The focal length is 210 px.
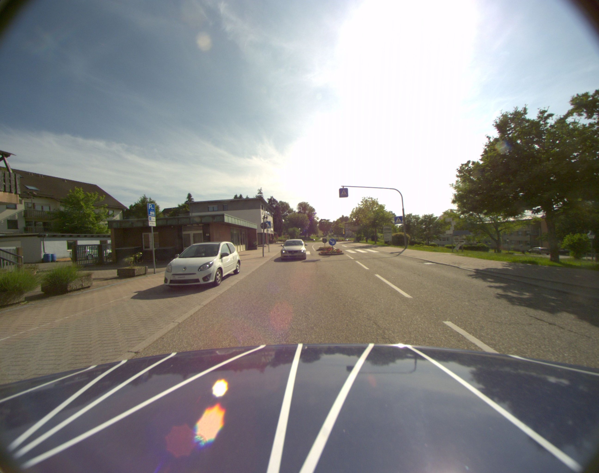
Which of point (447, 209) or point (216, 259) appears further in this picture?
point (447, 209)

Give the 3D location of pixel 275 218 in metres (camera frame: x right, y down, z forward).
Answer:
(-8.46, -6.89, 71.89)

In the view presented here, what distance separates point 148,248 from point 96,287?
10.6 m

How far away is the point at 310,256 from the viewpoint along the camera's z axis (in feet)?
59.2

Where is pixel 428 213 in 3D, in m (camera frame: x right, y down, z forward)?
(30.53, -6.04, 50.14)

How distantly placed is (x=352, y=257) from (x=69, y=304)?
46.5 feet

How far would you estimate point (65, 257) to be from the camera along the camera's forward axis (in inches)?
872

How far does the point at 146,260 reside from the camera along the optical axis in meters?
17.4

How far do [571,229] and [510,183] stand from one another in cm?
3907

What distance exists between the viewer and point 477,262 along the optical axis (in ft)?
34.1

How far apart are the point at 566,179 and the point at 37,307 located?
16.2 metres

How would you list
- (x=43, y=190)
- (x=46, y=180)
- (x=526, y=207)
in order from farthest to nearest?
(x=46, y=180)
(x=43, y=190)
(x=526, y=207)

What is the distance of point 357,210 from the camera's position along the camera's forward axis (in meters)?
59.8

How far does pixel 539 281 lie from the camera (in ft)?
21.6

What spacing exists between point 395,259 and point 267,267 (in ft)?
27.5

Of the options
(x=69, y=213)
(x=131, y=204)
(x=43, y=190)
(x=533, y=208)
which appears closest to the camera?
(x=533, y=208)

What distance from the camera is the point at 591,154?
6374 millimetres

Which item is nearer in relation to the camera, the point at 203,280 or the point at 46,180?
the point at 203,280

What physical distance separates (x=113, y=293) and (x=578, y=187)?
16.8m

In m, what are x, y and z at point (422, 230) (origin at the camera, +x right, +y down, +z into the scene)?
(28.52, -1.85, 49.27)

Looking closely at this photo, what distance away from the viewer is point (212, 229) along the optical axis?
1741 cm

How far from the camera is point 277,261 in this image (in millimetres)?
15074
